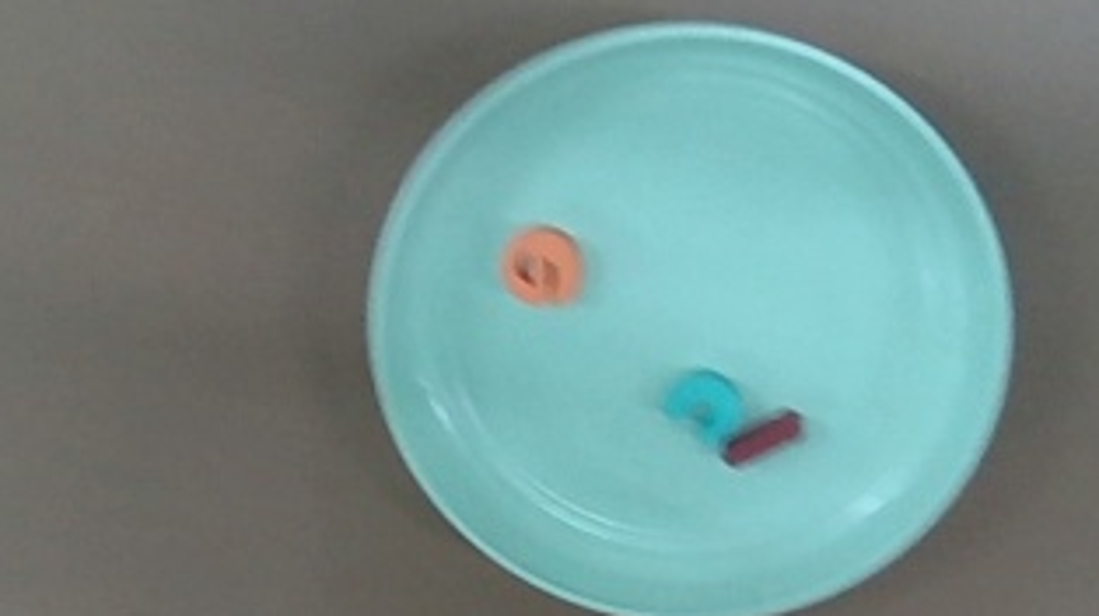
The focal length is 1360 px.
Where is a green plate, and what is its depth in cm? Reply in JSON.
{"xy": [778, 232], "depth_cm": 42.4}
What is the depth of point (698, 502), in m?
0.468
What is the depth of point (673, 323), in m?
0.442
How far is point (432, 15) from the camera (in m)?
0.418
